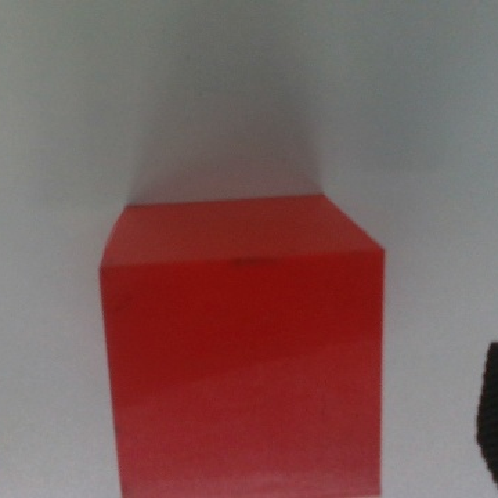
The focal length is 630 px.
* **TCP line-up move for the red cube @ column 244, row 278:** Right: 0.003 m and up: 0.029 m
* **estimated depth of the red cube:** 0.106 m
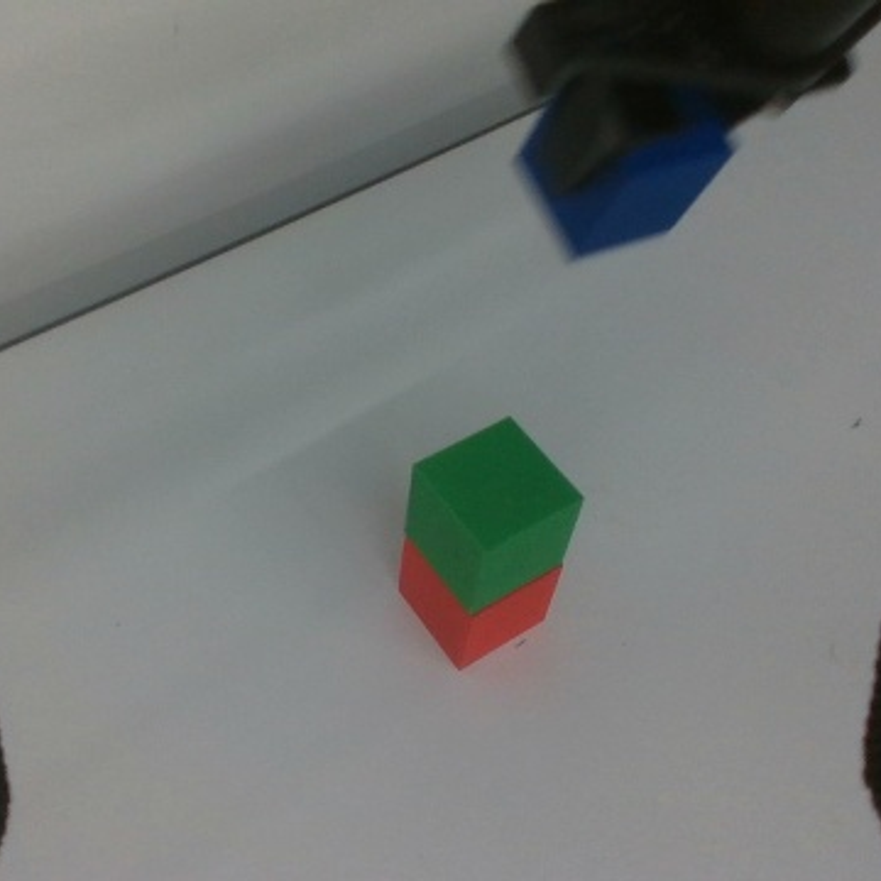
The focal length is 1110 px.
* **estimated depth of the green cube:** 0.428 m
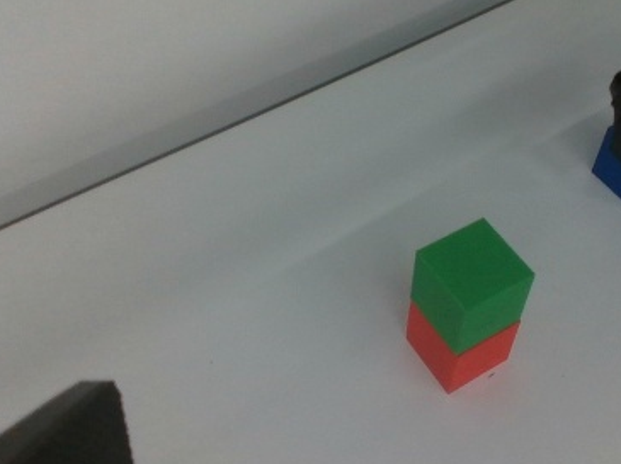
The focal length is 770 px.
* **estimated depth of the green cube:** 0.427 m
